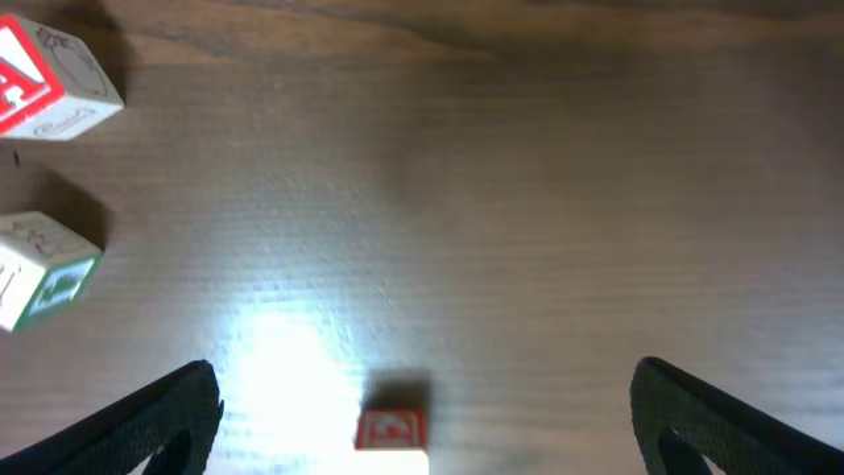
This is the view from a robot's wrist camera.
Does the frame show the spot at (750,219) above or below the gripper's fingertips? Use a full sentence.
In the frame, the spot at (750,219) is above the gripper's fingertips.
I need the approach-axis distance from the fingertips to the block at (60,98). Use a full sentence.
In the gripper's forward direction, the gap from the tips to the block at (60,98) measures 0.073 m.
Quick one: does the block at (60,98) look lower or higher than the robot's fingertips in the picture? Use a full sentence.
The block at (60,98) is higher in the picture.
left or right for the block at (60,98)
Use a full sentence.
With respect to the fingers, the block at (60,98) is located on the left.
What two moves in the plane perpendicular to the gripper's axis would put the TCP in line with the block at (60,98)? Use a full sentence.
The alignment correction needed for the block at (60,98) in the end effector's frame is 0.118 m to the left and 0.054 m up.
